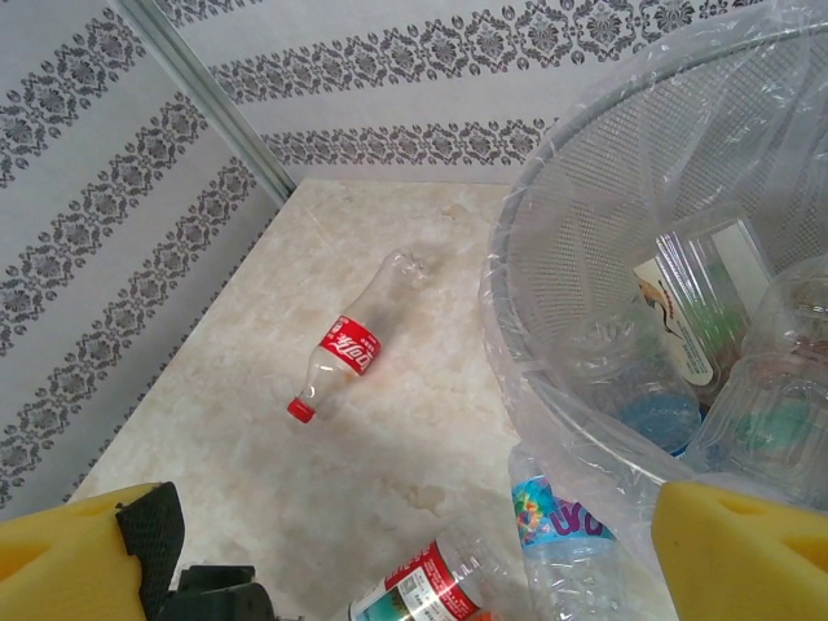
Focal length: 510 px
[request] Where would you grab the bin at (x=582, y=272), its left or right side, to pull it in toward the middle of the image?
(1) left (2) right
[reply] 1
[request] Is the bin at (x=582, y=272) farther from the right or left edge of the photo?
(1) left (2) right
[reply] 1
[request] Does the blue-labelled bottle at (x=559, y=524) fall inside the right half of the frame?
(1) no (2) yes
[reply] 2
